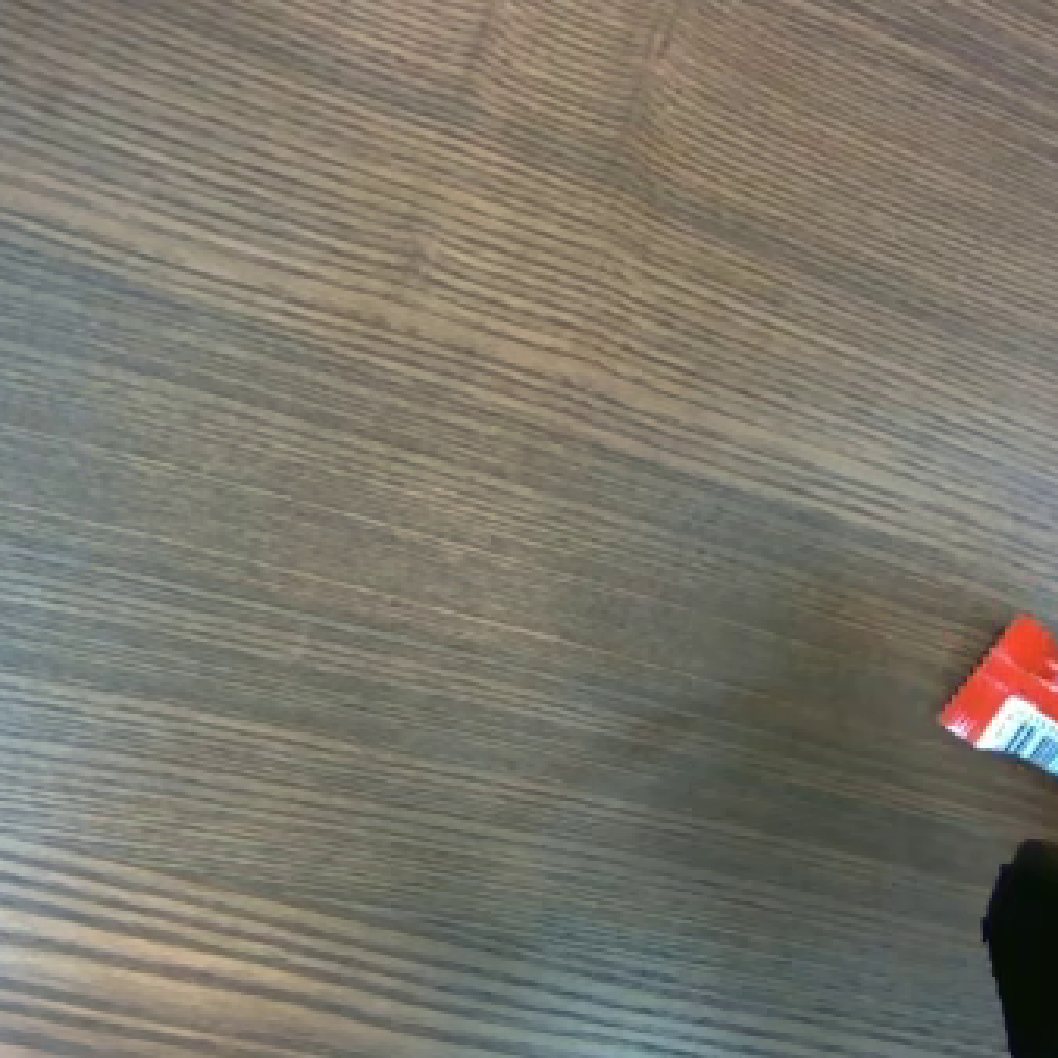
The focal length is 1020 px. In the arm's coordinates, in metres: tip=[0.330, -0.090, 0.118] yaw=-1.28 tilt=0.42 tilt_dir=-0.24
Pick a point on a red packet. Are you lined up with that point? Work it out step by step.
Red packet: pixel (1031, 712)
Where the gripper would land: (355, 634)
Offset right in the image ≈ 0.170 m
Offset up in the image ≈ -0.024 m
Image right, in the arm's axes = (cos(yaw), sin(yaw)) = (cos(-1.28), sin(-1.28)) = (0.287, -0.958)
Image up, in the arm's axes = (-sin(yaw), cos(yaw)) = (0.958, 0.287)
Move = offset right * image right + offset up * image up = 0.170 * (0.287, -0.958) + (-0.024) * (0.958, 0.287) = (0.026, -0.170) m
New position = tip + move = (0.330, -0.090) + (0.026, -0.170) = (0.356, -0.260) m
Distance to move = sqrt(0.026^2 + (-0.170)^2) = 0.172 m
Lined up (within 0.02 m)? 0.172 >= 0.02, so no
